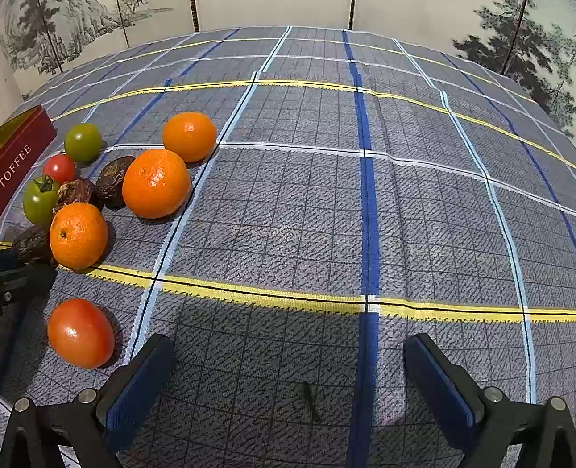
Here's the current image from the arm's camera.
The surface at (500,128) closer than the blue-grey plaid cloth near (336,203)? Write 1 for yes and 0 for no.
0
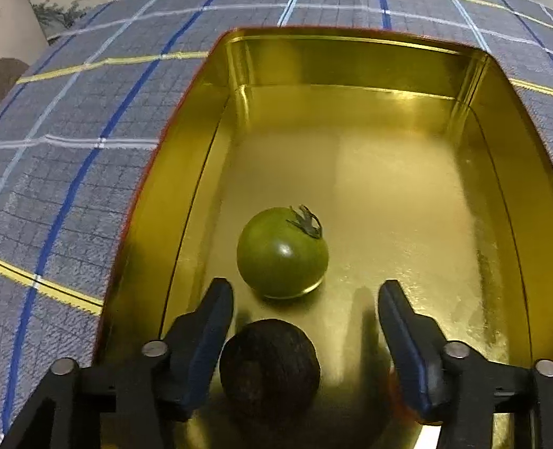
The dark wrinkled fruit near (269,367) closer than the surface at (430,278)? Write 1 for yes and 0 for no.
1
